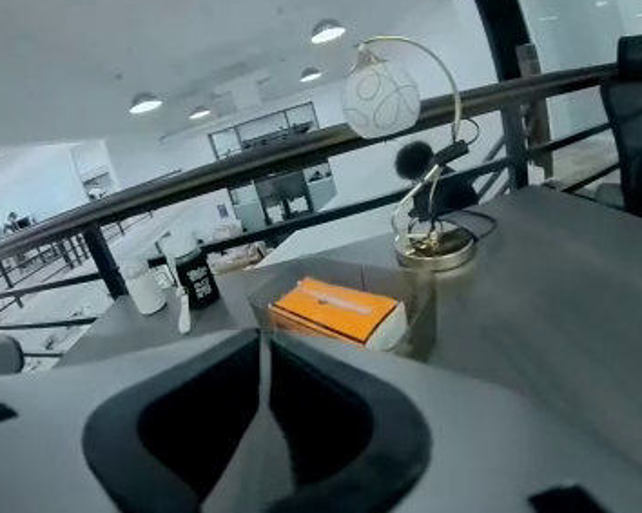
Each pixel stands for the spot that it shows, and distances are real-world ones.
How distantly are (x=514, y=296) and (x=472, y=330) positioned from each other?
9.4 centimetres

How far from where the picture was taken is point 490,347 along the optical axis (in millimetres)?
324

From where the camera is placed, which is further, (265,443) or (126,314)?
(126,314)

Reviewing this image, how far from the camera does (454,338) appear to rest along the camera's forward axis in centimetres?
35.3

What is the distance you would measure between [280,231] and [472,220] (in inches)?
19.51

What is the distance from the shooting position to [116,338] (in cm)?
49.0

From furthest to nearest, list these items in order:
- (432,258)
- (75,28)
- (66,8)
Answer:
(75,28)
(66,8)
(432,258)

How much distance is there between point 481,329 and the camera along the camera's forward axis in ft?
1.154

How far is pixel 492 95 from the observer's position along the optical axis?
0.646m

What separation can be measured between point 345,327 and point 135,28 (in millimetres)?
4499

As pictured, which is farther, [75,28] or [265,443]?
[75,28]

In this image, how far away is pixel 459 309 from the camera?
39.5 centimetres

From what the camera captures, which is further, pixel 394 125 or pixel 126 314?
pixel 126 314

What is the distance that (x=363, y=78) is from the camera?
14.48 inches

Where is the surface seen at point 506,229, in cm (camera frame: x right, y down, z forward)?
(38.6, -4.2, 53.4)

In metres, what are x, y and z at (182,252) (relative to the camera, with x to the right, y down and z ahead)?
(-0.274, 0.000, 0.503)

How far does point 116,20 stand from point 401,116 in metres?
4.180

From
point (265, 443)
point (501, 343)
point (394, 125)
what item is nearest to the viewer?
point (265, 443)

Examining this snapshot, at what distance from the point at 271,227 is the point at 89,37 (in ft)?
13.534

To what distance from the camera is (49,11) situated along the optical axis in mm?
1309

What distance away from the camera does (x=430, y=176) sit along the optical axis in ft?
1.516

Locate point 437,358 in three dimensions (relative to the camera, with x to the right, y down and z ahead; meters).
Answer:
(0.143, 0.126, 0.334)

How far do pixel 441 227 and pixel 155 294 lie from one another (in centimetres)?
63.3
